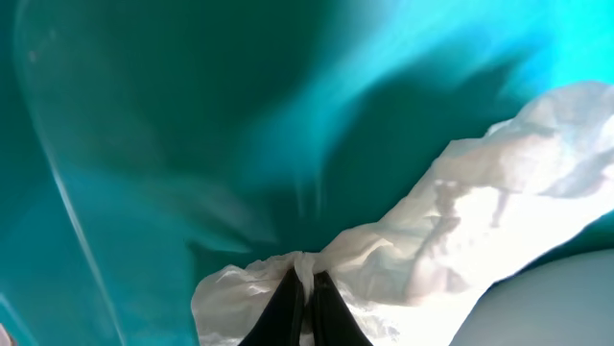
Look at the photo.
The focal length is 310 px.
From the surface at (529, 38) to the surface at (166, 125) it is eight centimetres.
Of the surface at (230, 227) and the surface at (529, 38), nearest the camera position is the surface at (529, 38).
From the camera's viewpoint, the closer of the surface at (166, 125) and the surface at (390, 255) is the surface at (166, 125).
In this image, the depth of the surface at (231, 64) is roughly six centimetres.
